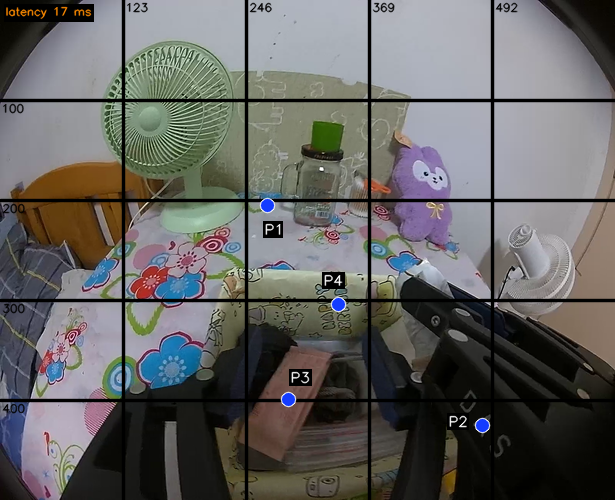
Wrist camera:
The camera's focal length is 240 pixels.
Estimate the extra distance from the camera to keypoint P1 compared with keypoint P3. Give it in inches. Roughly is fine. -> 13 inches
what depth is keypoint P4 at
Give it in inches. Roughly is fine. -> 8 inches
